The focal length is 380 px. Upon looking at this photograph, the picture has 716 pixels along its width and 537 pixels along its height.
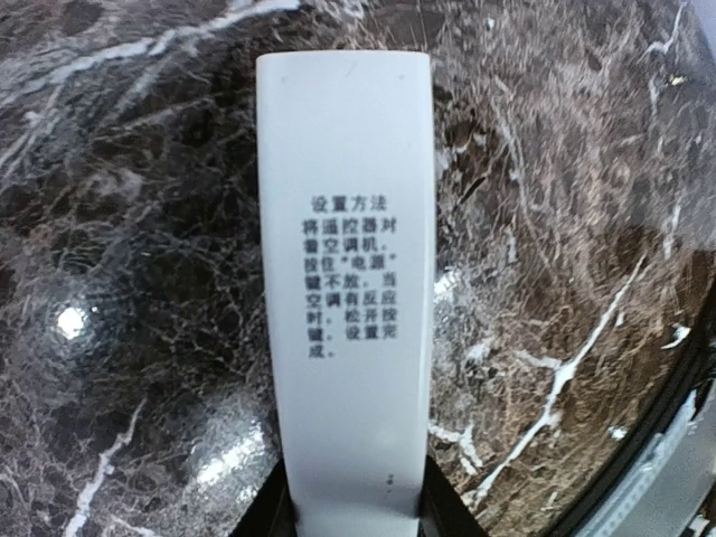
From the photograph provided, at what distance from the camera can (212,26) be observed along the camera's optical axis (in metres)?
0.11

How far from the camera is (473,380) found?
15.8 centimetres

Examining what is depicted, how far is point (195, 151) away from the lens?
113mm

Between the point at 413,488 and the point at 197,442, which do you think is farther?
the point at 197,442

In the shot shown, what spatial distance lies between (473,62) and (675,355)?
0.929ft

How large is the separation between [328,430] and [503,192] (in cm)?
12.7

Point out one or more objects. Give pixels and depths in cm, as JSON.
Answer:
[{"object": "remote control", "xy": [348, 281], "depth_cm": 6.1}]

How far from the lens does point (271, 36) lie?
4.53 inches

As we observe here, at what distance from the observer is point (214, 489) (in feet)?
0.41

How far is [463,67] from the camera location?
0.459ft

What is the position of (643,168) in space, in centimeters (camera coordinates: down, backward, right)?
(-6.5, -18.9, 18.9)

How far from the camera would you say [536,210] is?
6.27 inches

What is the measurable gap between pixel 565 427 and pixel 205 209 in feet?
0.71

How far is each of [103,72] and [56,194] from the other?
1.71 inches

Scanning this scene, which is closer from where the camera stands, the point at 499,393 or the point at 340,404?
the point at 340,404

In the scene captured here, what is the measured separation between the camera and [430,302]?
0.209ft

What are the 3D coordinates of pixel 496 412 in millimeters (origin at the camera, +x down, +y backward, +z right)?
(67, -165, 70)

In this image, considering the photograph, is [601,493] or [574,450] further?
[601,493]
